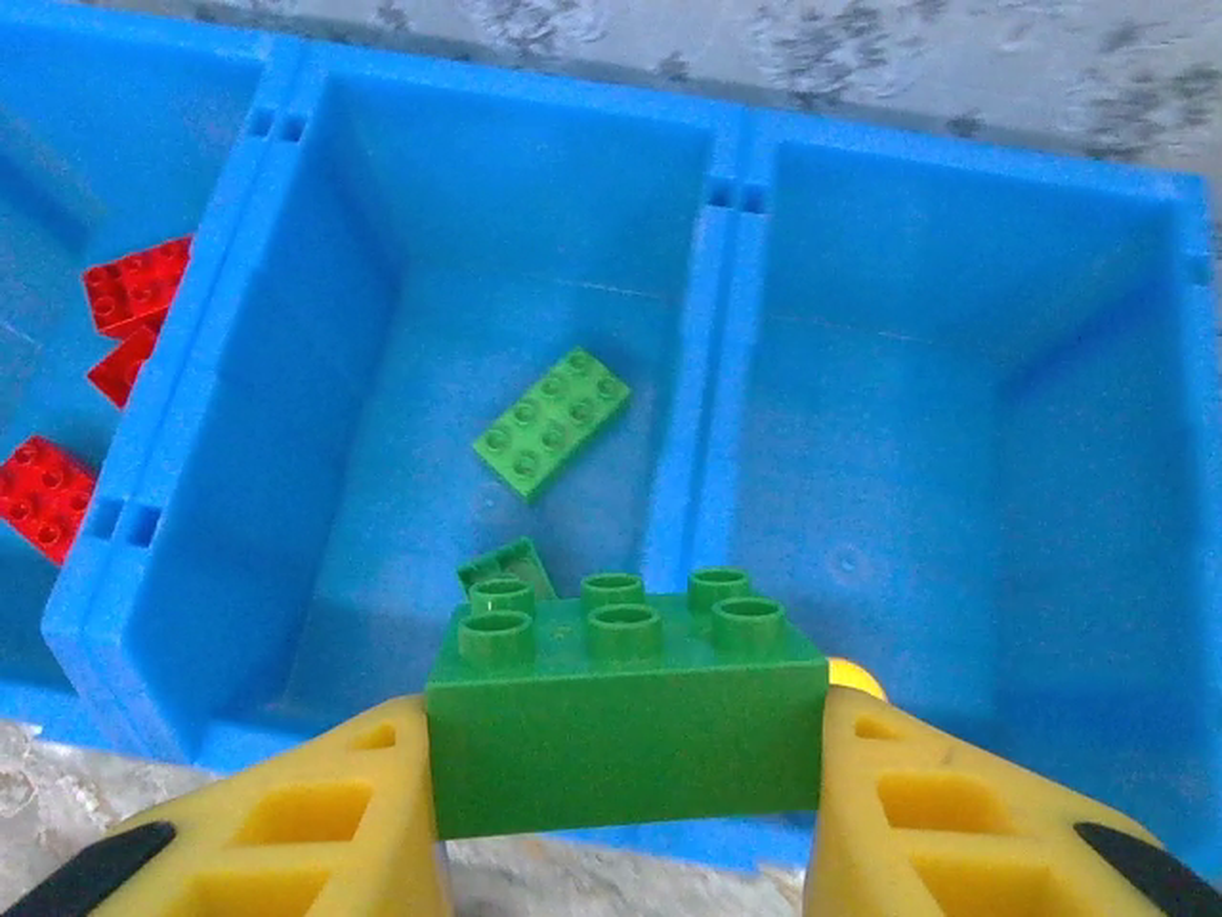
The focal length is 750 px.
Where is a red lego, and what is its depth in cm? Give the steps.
Pixel: (44, 482)
Edges: (18, 531), (74, 461)
Apparent size = sqrt((74 - 18)^2 + (531 - 461)^2) = 90 px
Actual size ≈ 3.3 cm
Depth = focal length * actual size / apparent size = 750 * 3.3 / 90 = 27.5 cm
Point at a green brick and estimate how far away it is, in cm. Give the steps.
Pixel: (617, 705)
Edges: (429, 712), (825, 681)
Apparent size = sqrt((825 - 429)^2 + (712 - 681)^2) = 397 px
Actual size ≈ 4.6 cm
Depth = focal length * actual size / apparent size = 750 * 4.6 / 397 = 8.7 cm
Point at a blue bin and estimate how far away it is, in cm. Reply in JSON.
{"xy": [121, 109], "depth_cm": 29.0}
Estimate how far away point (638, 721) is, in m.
0.086
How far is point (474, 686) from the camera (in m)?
0.084
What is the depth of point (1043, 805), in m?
0.064
